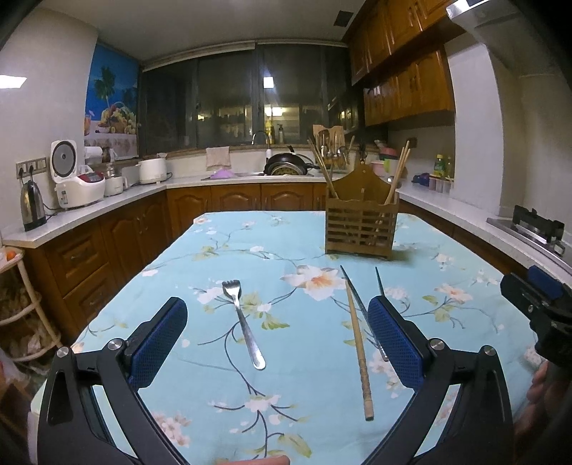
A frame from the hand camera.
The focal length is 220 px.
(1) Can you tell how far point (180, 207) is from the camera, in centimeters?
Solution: Close to 151.2 cm.
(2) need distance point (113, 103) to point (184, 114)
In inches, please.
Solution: approx 31.3 in
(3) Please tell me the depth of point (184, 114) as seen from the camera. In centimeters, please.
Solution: Its depth is about 191.4 cm.
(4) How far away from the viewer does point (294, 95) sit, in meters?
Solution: Depth: 1.856 m.
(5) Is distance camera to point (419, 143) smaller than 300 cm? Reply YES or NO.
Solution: YES
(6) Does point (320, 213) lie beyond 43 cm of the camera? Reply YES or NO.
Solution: YES
